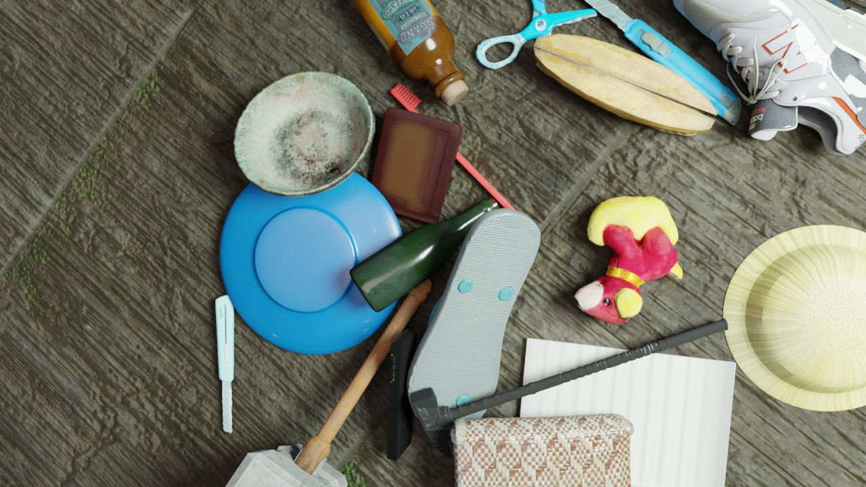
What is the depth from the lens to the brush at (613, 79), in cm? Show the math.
Edges: (537, 38), (712, 126)
Physical span across the line of sight ~ 20.0 cm
Span in the image = sqrt((712 - 537)**2 + (126 - 38)**2) = 196 px
Focal length ~ 620 px
Distance from the camera = focal length * physical span / span in the image = 620 * 20.0 / 196 = 63.3 cm
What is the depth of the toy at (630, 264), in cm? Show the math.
Edges: (624, 196), (623, 323)
Physical span across the line of sight ~ 12.9 cm
Span in the image = sqrt((624 - 623)**2 + (323 - 196)**2) = 127 px
Distance from the camera = focal length * physical span / span in the image = 620 * 12.9 / 127 = 63.0 cm
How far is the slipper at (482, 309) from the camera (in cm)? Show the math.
Edges: (502, 208), (431, 437)
Physical span across the line of sight ~ 24.6 cm
Span in the image = sqrt((502 - 431)**2 + (437 - 208)**2) = 240 px
Distance from the camera = focal length * physical span / span in the image = 620 * 24.6 / 240 = 63.5 cm
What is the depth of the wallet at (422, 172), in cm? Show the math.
Edges: (425, 115), (399, 216)
Physical span across the line of sight ~ 11.5 cm
Span in the image = sqrt((425 - 399)**2 + (216 - 115)**2) = 104 px
Distance from the camera = focal length * physical span / span in the image = 620 * 11.5 / 104 = 68.6 cm
